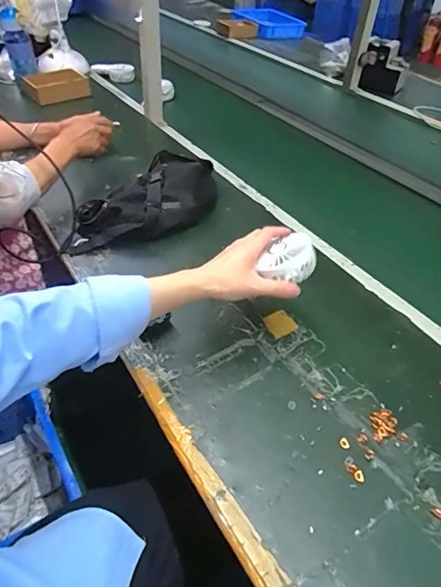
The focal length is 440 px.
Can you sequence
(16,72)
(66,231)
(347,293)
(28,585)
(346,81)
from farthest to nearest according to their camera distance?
(346,81) > (16,72) > (66,231) > (347,293) > (28,585)

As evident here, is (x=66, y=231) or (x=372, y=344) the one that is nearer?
(x=372, y=344)

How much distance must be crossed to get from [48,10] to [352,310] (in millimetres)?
1270

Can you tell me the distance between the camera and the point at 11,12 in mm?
1192

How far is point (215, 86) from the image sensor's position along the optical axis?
4.805 ft

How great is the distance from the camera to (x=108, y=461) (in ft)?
4.441

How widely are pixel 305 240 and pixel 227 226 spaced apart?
29.2 centimetres

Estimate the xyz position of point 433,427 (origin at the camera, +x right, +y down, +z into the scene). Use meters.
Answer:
(0.264, 0.166, 0.544)

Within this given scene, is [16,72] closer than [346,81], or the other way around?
[16,72]

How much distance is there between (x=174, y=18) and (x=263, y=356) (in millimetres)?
1966

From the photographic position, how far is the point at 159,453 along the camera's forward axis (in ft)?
4.550

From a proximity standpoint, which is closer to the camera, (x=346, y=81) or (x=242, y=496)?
(x=242, y=496)

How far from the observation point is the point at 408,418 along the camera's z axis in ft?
1.813

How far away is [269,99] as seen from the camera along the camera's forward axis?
1412 millimetres

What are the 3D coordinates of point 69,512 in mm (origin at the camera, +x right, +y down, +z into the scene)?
(-196, 284, 571)

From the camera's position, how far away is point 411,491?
1.609 ft

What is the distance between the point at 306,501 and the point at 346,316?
295 millimetres

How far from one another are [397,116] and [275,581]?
1.349 metres

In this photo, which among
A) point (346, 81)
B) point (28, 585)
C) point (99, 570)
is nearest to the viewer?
point (28, 585)

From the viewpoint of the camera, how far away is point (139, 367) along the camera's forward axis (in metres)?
0.612

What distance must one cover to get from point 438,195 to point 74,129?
801 mm

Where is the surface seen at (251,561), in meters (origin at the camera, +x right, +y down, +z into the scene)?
(0.031, 0.269, 0.440)

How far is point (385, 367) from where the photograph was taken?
2.010ft
